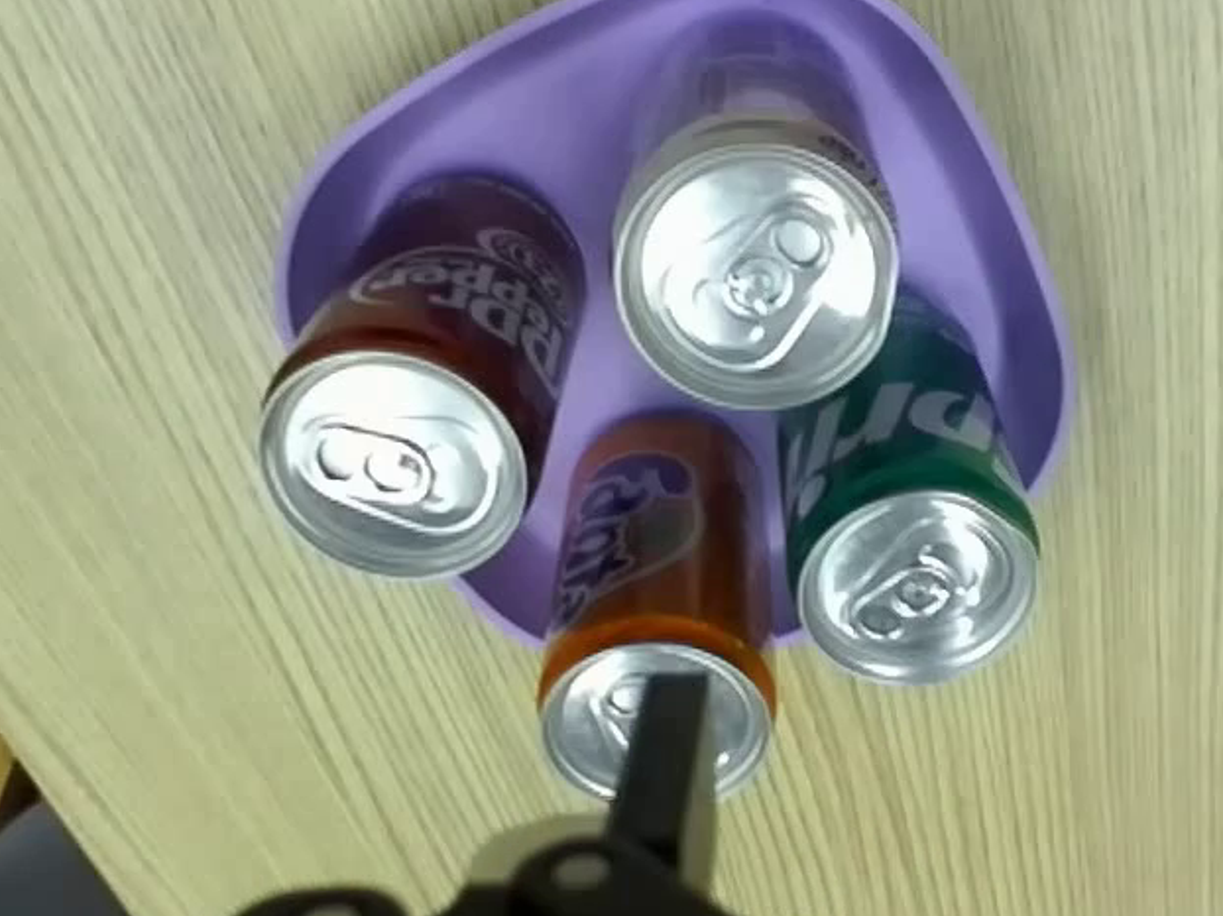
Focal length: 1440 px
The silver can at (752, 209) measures 5 cm across.
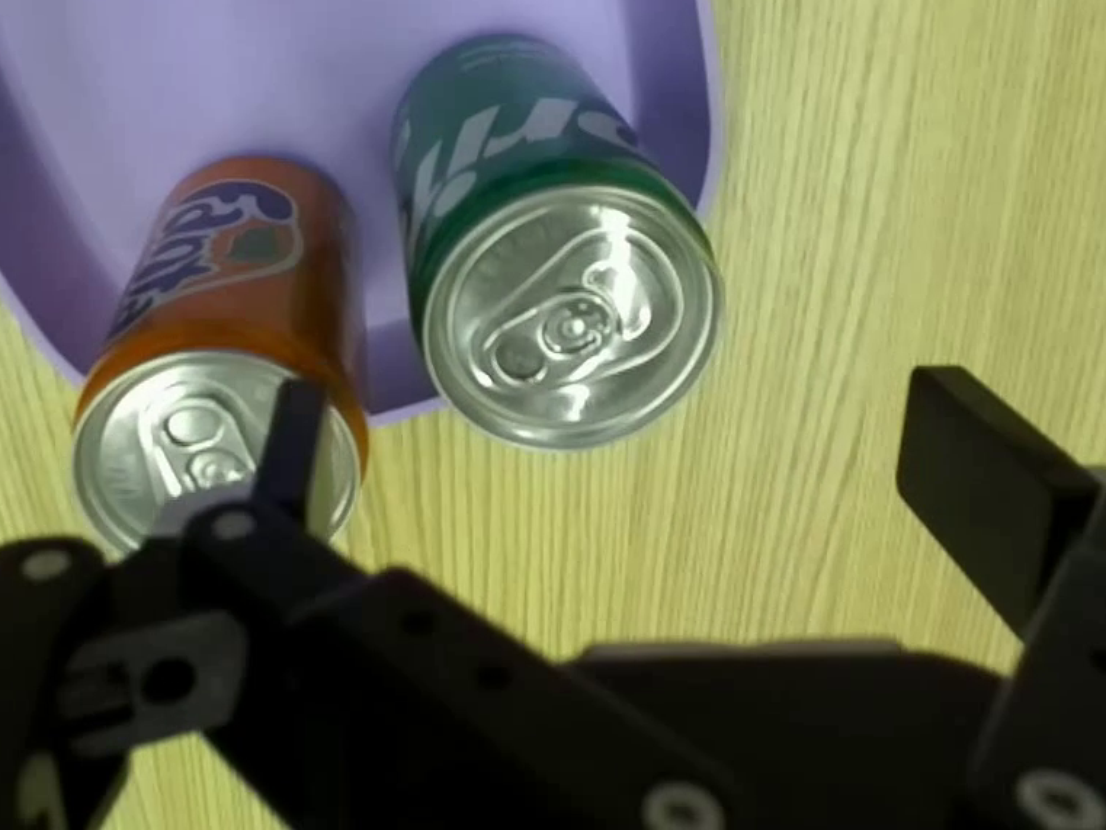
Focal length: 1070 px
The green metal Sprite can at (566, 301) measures 5 cm across.
